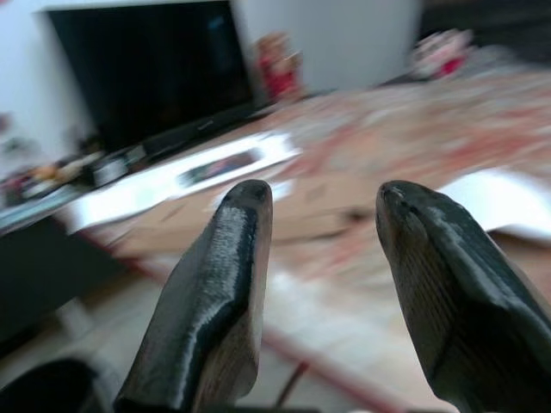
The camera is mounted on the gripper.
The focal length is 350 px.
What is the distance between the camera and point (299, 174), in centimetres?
51.1
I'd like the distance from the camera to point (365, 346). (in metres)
0.220
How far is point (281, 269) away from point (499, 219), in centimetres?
17.8
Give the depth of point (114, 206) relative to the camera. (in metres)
0.516
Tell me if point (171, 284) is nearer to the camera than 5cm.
no
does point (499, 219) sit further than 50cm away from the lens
no
